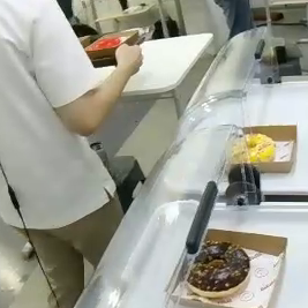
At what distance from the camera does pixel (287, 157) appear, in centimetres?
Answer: 75.7 cm, roughly.
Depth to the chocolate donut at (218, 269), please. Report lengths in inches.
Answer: It's about 21.0 in away.
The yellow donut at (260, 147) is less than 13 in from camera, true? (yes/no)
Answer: No.
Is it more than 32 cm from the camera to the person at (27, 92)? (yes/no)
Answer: Yes.
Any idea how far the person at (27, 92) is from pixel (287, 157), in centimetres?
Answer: Just about 51.1 cm.
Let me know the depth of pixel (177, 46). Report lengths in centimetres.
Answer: It's about 161.7 cm away.
